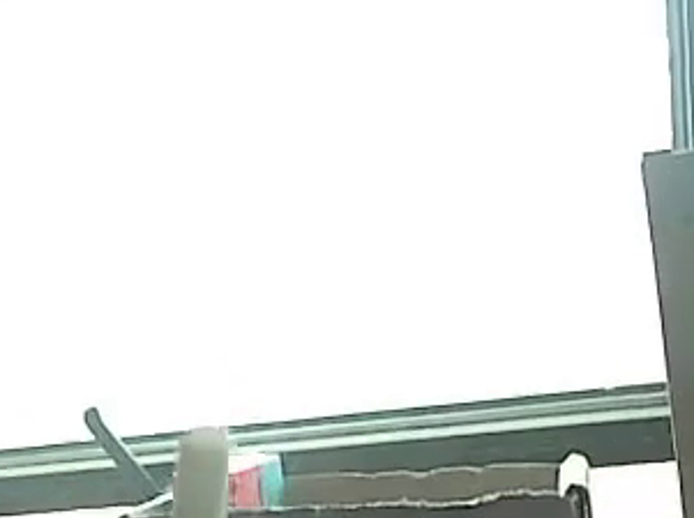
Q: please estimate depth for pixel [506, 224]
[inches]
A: 29.2 inches
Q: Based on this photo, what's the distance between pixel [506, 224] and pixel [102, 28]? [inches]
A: 12.4 inches
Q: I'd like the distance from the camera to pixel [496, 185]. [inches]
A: 29.0 inches
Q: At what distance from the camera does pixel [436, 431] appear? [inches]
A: 30.0 inches
